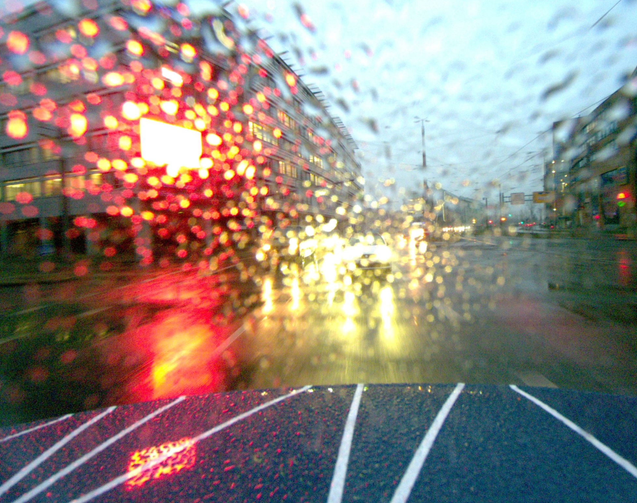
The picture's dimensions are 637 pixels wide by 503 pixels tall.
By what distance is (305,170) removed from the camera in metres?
43.2

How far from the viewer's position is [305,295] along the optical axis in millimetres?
8039

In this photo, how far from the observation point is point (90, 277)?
14516mm

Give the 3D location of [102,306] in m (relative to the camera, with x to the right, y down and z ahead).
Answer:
(-5.31, 1.35, 8.46)

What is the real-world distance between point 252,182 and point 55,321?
2552cm

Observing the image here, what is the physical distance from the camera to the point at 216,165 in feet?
97.0

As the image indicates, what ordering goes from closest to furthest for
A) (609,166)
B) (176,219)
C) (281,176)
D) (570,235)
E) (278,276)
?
(278,276), (570,235), (176,219), (281,176), (609,166)

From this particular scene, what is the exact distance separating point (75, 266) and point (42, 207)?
13697 millimetres

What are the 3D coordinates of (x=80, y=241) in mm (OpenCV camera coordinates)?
(-23384, -1165, 33704)

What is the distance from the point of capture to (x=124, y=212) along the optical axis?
89.1 ft

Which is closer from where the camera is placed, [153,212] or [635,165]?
[153,212]

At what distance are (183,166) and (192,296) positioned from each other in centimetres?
2205

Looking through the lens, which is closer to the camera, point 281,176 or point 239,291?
point 239,291

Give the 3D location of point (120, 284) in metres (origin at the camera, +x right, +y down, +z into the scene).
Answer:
(-7.07, 1.15, 12.14)

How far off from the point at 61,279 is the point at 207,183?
59.1 ft

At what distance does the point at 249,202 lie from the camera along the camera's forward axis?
32732 mm

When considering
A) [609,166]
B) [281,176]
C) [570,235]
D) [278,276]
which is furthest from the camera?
[609,166]

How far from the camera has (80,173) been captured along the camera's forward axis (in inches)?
1165

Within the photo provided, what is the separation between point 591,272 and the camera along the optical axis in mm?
8060

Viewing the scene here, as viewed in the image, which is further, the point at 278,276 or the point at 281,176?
the point at 281,176

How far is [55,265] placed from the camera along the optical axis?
2379 cm

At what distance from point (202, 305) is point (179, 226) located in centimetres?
2853

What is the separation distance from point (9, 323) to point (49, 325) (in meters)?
1.18
